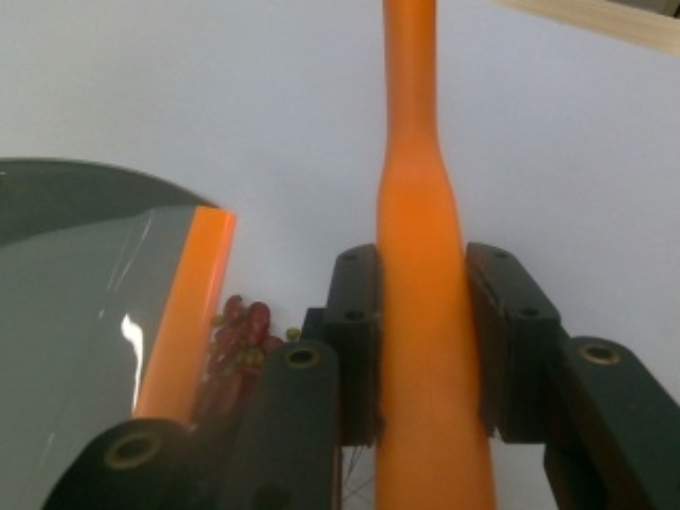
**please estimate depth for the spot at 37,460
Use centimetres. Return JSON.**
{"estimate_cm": 15.8}

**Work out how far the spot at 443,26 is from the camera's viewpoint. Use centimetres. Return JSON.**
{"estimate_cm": 31.1}

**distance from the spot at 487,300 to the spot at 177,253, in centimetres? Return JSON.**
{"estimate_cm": 15.7}

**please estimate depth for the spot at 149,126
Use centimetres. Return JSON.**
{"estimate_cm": 26.1}

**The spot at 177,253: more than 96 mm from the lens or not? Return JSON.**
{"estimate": true}

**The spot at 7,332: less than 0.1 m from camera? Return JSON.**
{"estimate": false}

